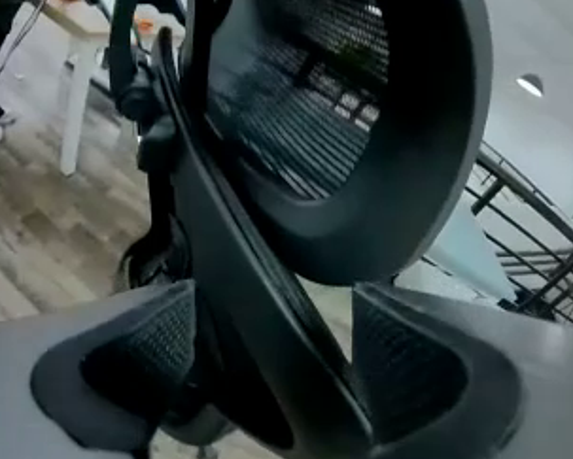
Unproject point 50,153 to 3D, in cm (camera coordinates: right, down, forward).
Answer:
(-137.8, -35.5, 131.5)

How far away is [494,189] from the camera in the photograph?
74.00 inches

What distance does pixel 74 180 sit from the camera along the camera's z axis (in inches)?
52.33

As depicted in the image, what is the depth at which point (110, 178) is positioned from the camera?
57.78 inches

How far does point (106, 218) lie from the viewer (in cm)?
132.5

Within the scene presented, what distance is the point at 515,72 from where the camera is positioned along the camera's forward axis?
16.063ft

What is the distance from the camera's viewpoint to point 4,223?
0.988m

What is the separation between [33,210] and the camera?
1.103 metres

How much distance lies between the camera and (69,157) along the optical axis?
128.1 centimetres

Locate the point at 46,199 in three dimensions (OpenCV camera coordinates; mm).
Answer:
(-1202, -77, 1175)

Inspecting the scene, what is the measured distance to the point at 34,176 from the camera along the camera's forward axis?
1.195 m
